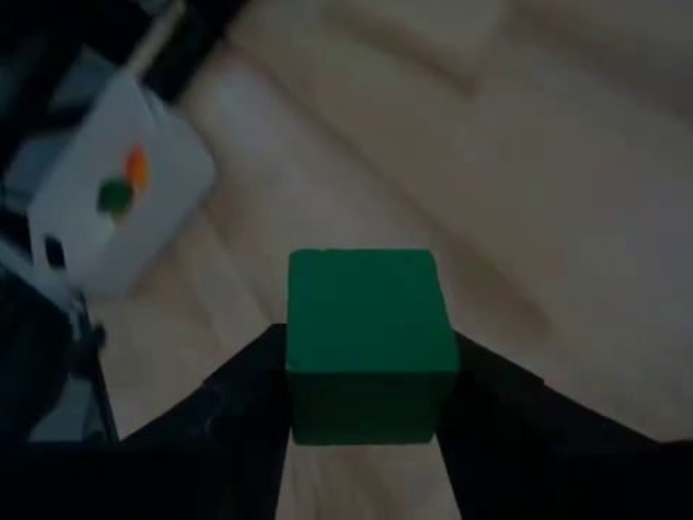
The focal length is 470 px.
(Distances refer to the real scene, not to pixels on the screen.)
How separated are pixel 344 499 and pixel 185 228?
29.1cm

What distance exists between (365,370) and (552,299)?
19.3 cm

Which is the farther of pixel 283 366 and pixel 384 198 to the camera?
pixel 384 198

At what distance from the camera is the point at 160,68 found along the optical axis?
540 millimetres

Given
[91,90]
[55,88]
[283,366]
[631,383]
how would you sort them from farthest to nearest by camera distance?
[55,88]
[91,90]
[631,383]
[283,366]

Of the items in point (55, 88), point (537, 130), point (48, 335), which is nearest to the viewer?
point (537, 130)

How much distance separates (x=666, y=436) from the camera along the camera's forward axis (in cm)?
20.4

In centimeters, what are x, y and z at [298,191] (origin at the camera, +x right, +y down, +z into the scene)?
(-3.9, -5.5, 37.6)

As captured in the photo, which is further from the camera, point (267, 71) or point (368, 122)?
point (267, 71)

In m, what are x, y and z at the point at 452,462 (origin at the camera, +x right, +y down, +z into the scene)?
(0.020, 0.039, 0.090)

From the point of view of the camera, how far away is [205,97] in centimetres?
50.2

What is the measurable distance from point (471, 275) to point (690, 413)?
0.12 metres

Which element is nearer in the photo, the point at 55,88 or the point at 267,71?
the point at 267,71

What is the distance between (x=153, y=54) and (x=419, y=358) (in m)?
0.61

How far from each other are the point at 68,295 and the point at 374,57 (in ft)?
1.40

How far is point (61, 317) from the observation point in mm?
534

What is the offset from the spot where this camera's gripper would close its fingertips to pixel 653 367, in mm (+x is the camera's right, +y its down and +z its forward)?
(131, 28, 104)

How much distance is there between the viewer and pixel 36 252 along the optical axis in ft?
1.53

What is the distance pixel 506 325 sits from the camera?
0.25 m

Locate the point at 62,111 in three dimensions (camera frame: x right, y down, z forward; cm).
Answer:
(-51.3, -26.8, 81.4)

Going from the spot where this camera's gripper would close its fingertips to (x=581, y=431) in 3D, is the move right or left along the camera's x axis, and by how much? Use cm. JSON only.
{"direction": "right", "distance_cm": 2.6}

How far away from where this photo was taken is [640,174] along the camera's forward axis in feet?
0.79

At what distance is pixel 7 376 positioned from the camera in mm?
589

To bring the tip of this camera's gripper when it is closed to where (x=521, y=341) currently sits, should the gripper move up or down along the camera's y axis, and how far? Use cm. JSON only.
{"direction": "down", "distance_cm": 2.3}

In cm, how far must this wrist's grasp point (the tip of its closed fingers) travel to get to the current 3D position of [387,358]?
2.7

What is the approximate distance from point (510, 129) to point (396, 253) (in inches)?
8.67

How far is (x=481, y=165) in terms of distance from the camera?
0.29 metres
